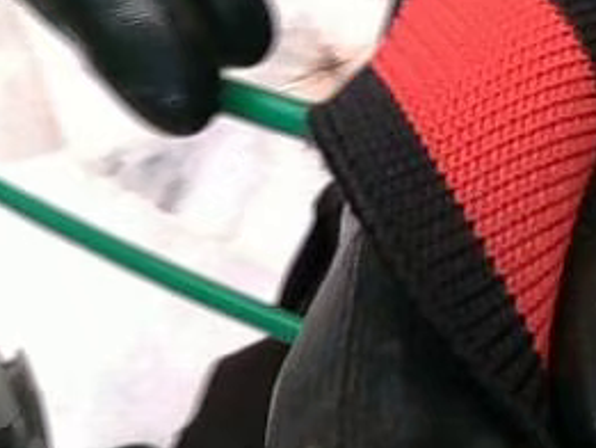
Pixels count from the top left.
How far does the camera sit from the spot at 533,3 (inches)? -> 2.6 in.
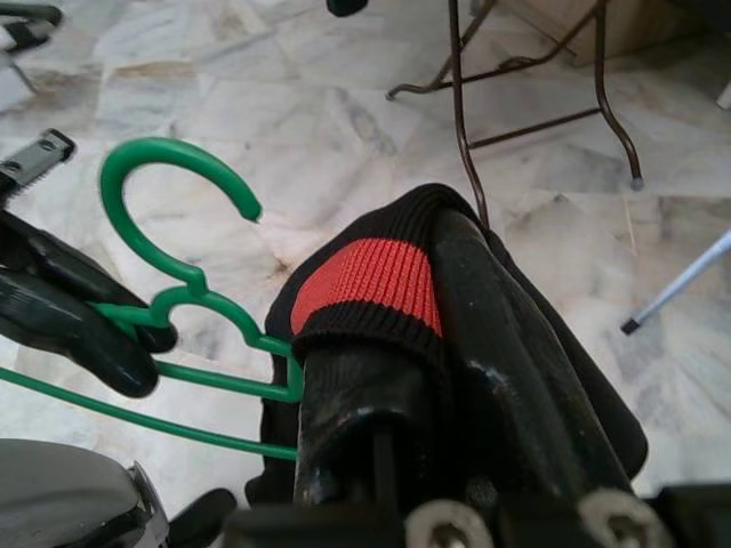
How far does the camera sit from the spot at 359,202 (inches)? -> 44.5 in.
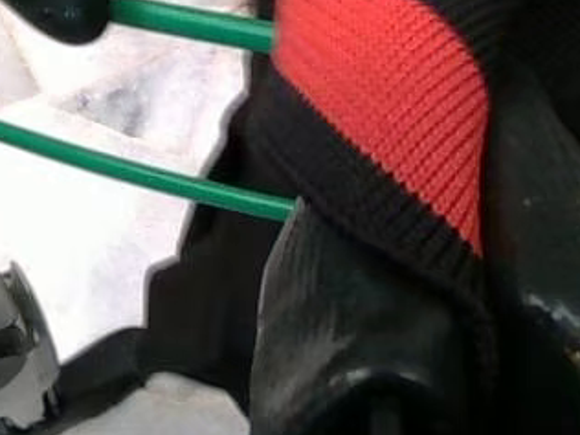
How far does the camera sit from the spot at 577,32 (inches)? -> 3.3 in.
